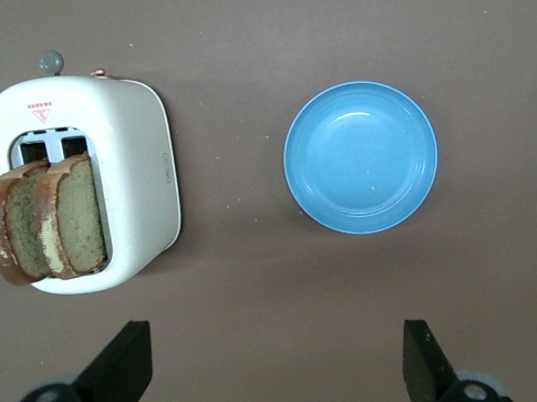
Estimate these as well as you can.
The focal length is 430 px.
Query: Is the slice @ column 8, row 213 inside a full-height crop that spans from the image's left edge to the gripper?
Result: yes
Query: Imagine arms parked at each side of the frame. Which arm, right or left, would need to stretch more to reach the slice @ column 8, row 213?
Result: right
